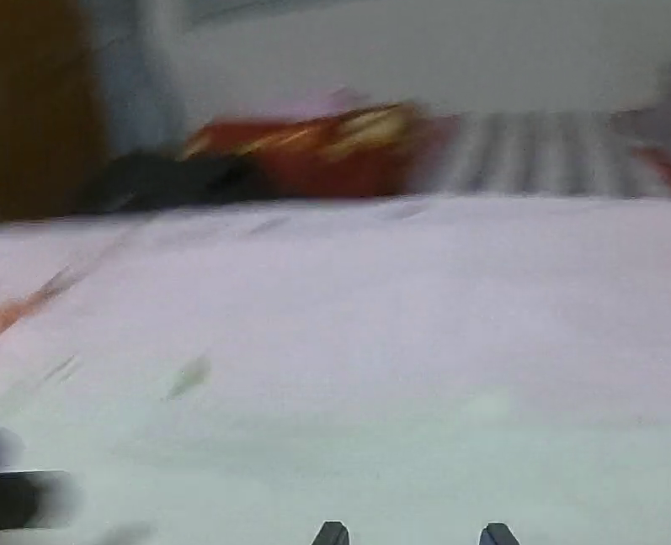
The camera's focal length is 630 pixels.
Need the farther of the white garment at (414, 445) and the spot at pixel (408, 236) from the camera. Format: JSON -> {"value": "spot at pixel (408, 236)"}
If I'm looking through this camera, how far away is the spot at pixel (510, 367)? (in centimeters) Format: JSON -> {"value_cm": 26.9}
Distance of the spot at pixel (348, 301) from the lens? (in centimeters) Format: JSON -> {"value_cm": 34.5}
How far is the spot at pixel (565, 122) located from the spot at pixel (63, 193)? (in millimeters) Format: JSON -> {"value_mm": 1813}
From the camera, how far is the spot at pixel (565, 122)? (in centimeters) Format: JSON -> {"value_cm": 157.6}
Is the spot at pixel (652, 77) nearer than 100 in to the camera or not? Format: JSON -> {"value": true}
